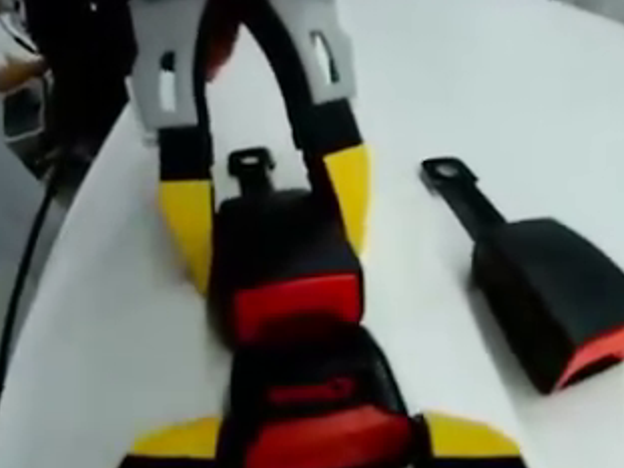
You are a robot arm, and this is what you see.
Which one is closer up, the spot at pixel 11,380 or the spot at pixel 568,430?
The spot at pixel 568,430.

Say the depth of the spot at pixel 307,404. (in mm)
~107 mm.

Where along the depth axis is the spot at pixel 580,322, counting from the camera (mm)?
~116 mm.

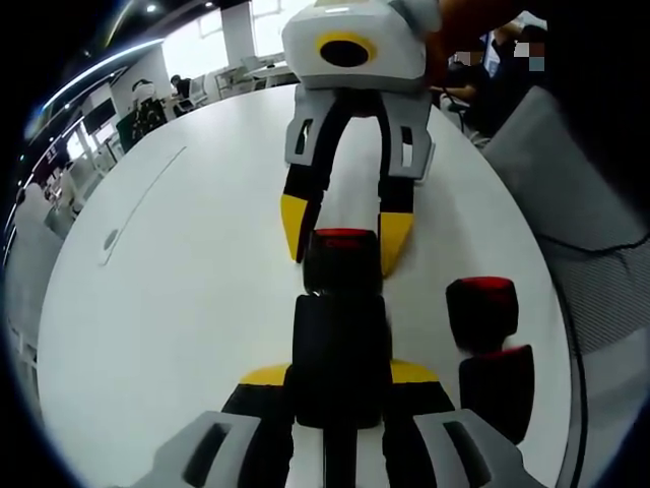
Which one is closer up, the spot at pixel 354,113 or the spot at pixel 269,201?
The spot at pixel 354,113.

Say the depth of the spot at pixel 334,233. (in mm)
~141 mm.

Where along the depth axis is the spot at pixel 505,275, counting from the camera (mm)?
~151 mm.

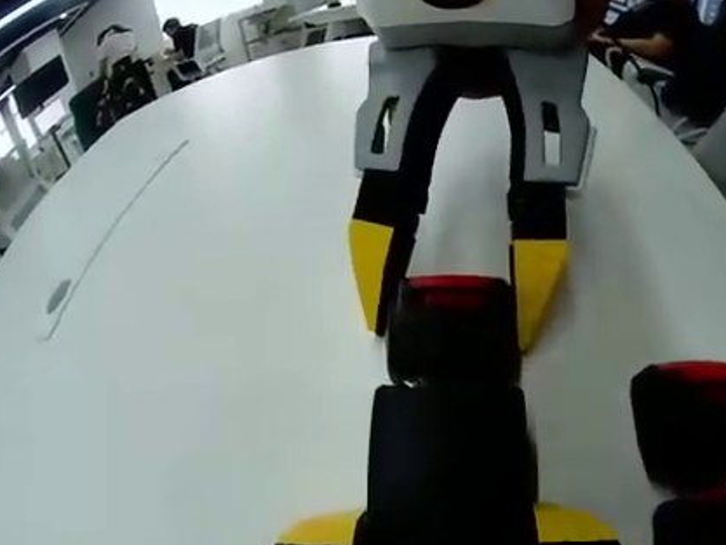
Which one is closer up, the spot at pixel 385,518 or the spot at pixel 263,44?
The spot at pixel 385,518.

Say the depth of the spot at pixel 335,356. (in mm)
~164 mm.

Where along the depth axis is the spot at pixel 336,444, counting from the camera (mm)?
~135 mm.

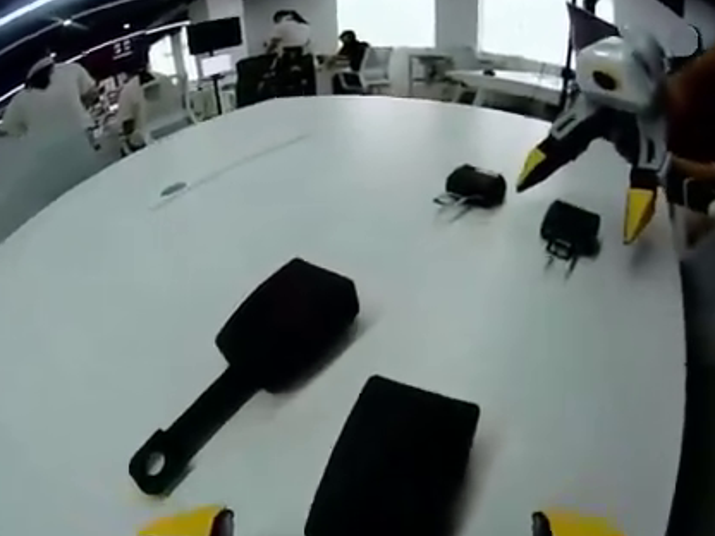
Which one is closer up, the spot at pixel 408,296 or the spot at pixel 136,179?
The spot at pixel 408,296.

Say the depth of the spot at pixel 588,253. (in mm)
~268 mm.

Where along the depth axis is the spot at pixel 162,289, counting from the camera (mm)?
~270 mm.

